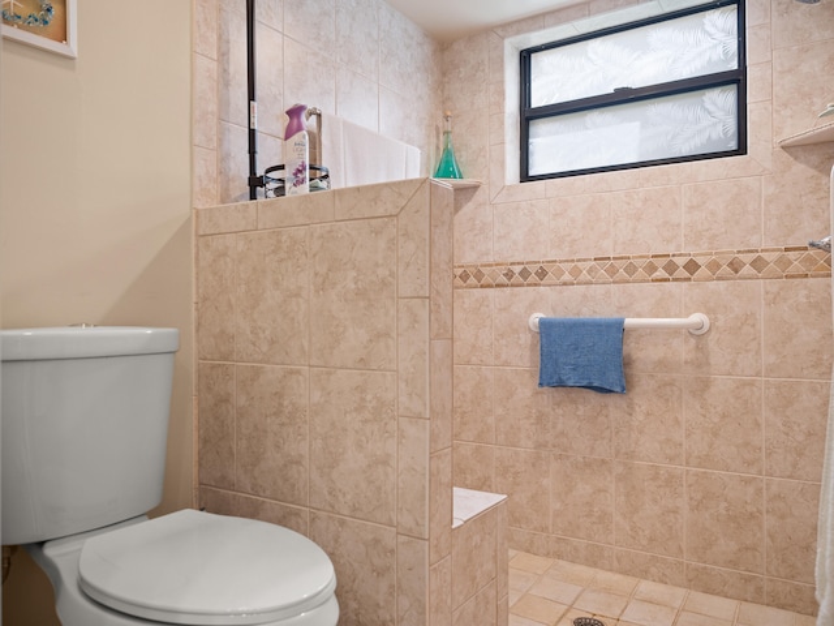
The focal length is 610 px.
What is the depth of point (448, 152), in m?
2.535
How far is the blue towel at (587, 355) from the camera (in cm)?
213.9
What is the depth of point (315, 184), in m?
1.679
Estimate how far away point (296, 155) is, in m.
1.622
